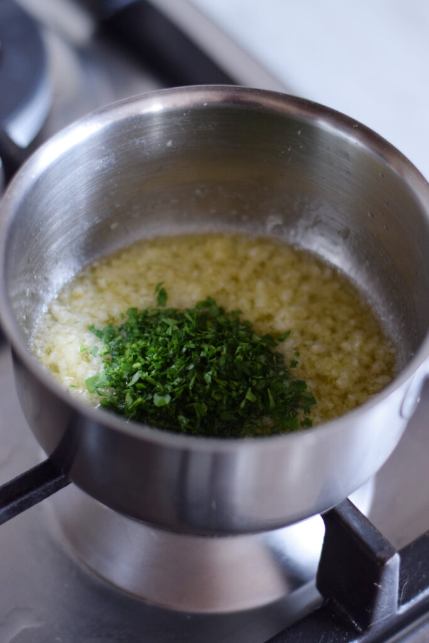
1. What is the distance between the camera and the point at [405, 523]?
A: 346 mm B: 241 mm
A
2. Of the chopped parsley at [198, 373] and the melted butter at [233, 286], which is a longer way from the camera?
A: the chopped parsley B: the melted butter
B
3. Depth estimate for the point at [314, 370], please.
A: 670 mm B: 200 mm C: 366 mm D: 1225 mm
C
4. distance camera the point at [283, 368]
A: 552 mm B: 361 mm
B
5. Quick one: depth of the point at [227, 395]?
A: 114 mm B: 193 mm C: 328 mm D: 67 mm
C
